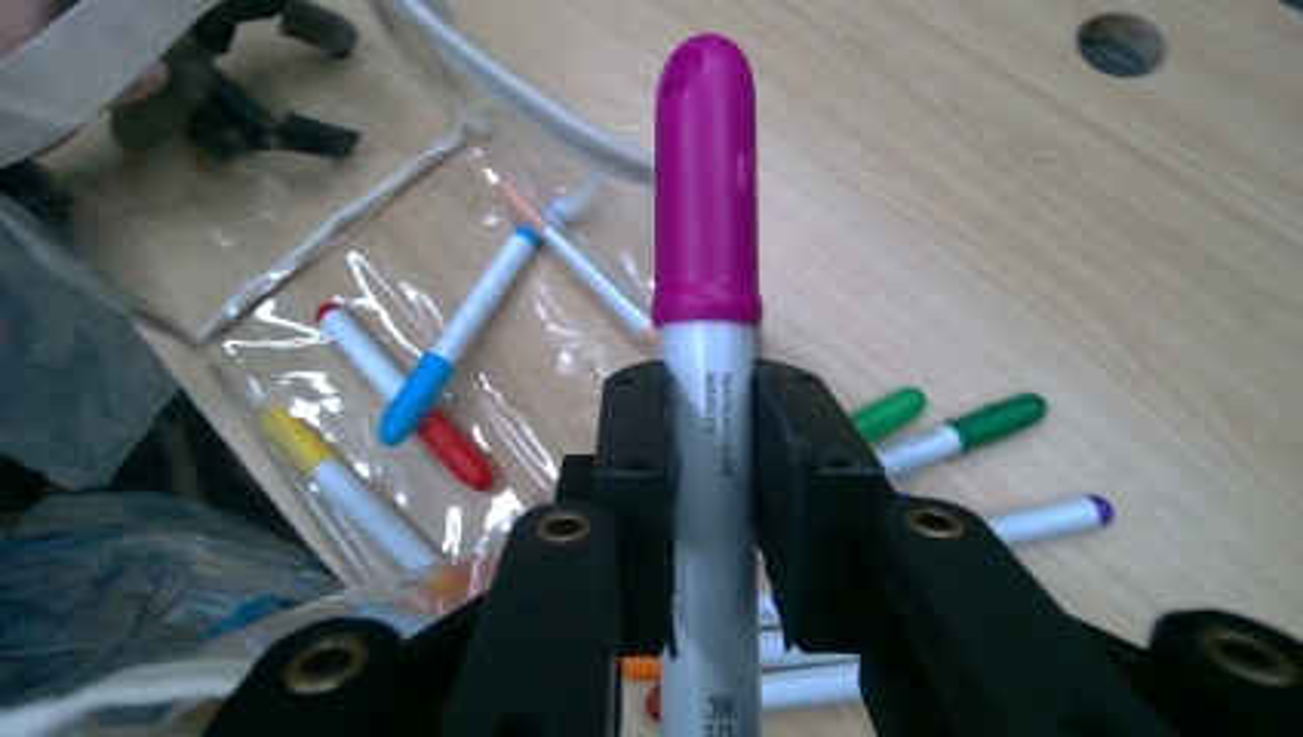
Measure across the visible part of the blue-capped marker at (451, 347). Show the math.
Real size ≈ 13.3 cm
Edges: (384, 442), (534, 232)
Apparent size = √((534 - 384)² + (442 - 232)²) = 258 px
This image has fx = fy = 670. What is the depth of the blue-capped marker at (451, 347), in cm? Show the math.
Depth = focal length × real size / apparent size = 670 × 13.3 / 258 = 34.5 cm
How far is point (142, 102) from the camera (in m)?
0.340
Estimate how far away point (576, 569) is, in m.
0.062
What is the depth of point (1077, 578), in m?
0.294
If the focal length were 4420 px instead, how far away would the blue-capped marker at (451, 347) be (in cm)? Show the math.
Depth = focal length × real size / apparent size = 4420 × 13.3 / 258 = 227.9 cm
